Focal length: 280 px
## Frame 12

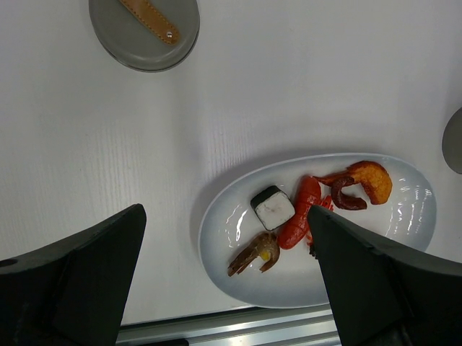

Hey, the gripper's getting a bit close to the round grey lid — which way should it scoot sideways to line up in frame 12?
left
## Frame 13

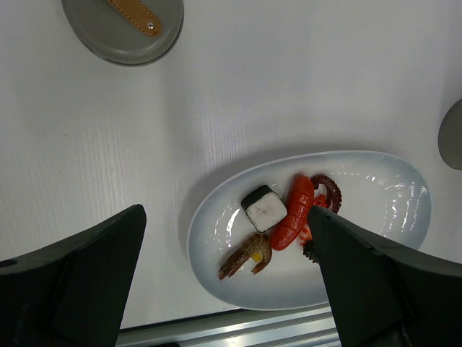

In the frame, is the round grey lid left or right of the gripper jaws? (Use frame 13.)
right
